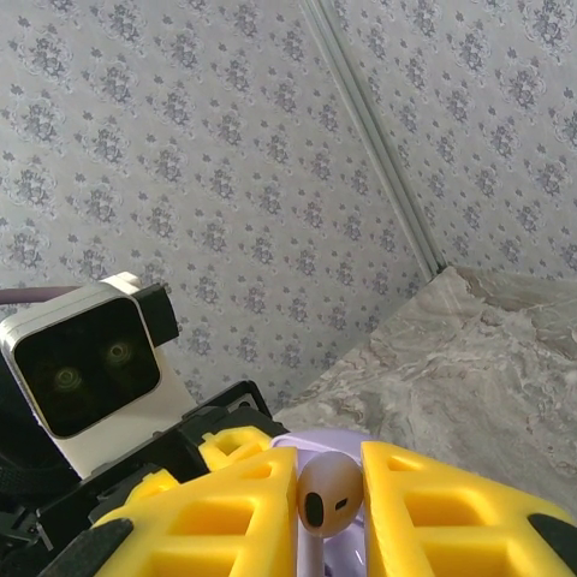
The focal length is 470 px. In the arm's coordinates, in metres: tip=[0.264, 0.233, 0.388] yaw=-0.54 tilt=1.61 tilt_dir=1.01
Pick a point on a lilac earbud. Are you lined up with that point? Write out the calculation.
Lilac earbud: at (329, 491)
Going straight down, the gripper lands at: (329, 466)
Gap right in the image: about 0.002 m
Gap up in the image: about -0.011 m
Image right, in the arm's axes = (cos(yaw), sin(yaw)) = (cos(-0.54), sin(-0.54)) = (0.858, -0.514)
Image up, in the arm's axes = (-sin(yaw), cos(yaw)) = (0.514, 0.858)
Move = gap right * image right + gap up * image up = 0.002 * (0.858, -0.514) + (-0.011) * (0.514, 0.858) = (-0.004, -0.010) m
Goal = tip + move = (0.264, 0.233) + (-0.004, -0.010) = (0.260, 0.223) m
Length of the move = sqrt((-0.004)^2 + (-0.010)^2) = 0.011 m
Lined up (within 0.02 m)? 0.011 < 0.02, so yes
